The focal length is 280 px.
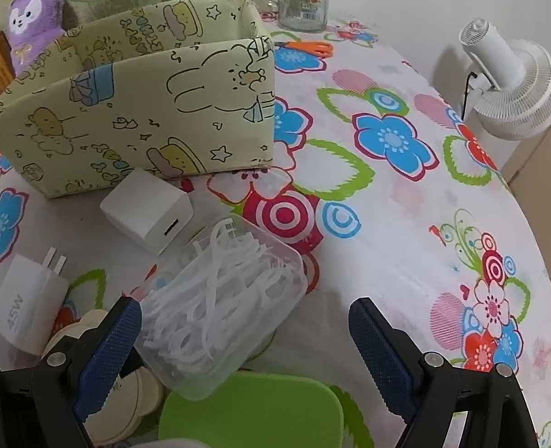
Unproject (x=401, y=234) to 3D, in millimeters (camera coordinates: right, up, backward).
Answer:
(85, -7, -176)

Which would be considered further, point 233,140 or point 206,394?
point 233,140

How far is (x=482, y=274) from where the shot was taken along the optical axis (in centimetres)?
16.1

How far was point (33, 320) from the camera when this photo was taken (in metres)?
0.11

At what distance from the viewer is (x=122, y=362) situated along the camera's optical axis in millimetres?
84

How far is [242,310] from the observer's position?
128 millimetres

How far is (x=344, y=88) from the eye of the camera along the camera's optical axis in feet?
0.87

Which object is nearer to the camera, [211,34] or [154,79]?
[154,79]

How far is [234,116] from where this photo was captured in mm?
151

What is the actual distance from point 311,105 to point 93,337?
24.7 cm

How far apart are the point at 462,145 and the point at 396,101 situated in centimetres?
8.4

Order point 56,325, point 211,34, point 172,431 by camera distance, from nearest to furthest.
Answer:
point 172,431 < point 56,325 < point 211,34

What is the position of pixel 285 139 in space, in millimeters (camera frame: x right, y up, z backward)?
(9, 68, -219)

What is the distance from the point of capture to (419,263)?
16.5 centimetres

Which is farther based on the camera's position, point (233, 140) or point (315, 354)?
point (233, 140)

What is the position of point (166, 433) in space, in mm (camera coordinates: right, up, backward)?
(-51, -106, -104)

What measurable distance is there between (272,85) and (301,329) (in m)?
0.13

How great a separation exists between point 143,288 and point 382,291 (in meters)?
0.14

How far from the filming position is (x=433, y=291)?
0.507 ft

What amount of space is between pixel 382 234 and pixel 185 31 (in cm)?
24.8

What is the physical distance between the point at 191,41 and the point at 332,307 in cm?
26.0

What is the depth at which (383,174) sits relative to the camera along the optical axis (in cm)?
20.3

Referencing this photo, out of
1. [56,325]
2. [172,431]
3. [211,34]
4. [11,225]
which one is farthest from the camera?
[211,34]
